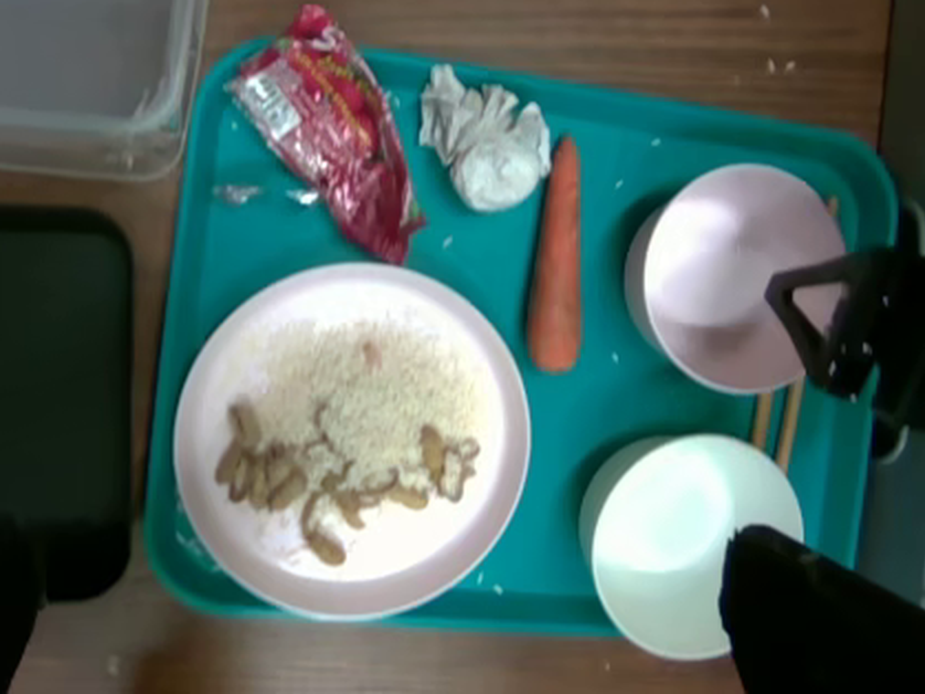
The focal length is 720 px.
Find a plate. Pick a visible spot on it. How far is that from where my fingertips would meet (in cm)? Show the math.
Where the fingertips would meet: at (376, 552), depth ≈ 9.5 cm
Plate: at (418, 549), depth ≈ 39.1 cm
Forward = object depth - fingertip depth = 39.1 - 9.5 = 29.6 cm
Right of the fingertips ≈ 2.0 cm
Down from the fingertips ≈ 10.3 cm
Straight-line distance = √(forward² + right² + down²) = √(29.6² + 2.0² + 10.3²) = 31.4 cm
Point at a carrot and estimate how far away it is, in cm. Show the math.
Position in the image: (555, 303)
Opposite edges: (554, 151), (554, 372)
Span in the image = 372 - 151 = 221 px
Actual span ≈ 12.2 cm
Distance from the camera = focal length · actual span / span in the image = 720 · 12.2 / 221 = 39.7 cm
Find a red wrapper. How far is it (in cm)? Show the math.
Position in the image: (305, 89)
Opposite edges: (272, 44), (413, 231)
Span in the image = √((413 - 272)² + (231 - 44)²) = 234 px
Actual span ≈ 11.8 cm
Distance from the camera = focal length · actual span / span in the image = 720 · 11.8 / 234 = 36.3 cm
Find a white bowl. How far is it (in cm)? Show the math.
Position in the image: (687, 487)
Opposite edges: (618, 626), (741, 443)
Span in the image = √((741 - 618)² + (626 - 443)²) = 220 px
Actual span ≈ 11.6 cm
Distance from the camera = focal length · actual span / span in the image = 720 · 11.6 / 220 = 38.0 cm
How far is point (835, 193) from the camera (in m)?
0.435
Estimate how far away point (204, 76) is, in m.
0.378
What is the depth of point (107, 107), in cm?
36.8
